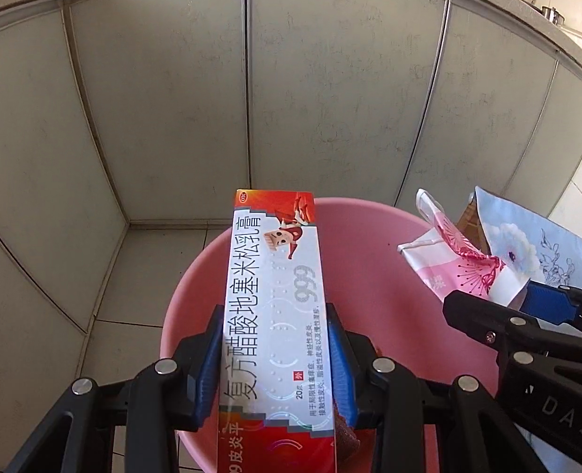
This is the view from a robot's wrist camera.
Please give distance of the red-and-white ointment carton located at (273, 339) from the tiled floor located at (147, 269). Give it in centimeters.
73.6
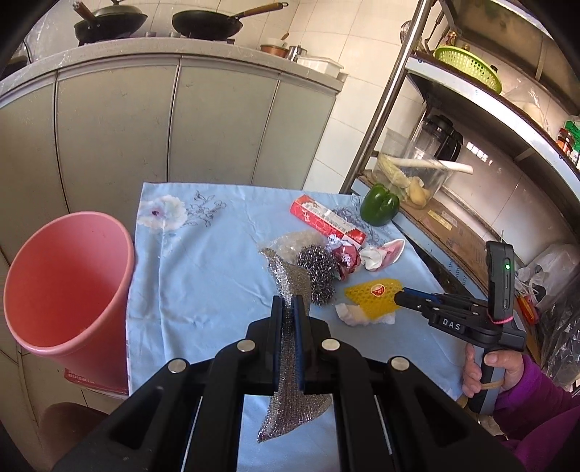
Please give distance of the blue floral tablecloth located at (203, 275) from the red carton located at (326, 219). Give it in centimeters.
22.1
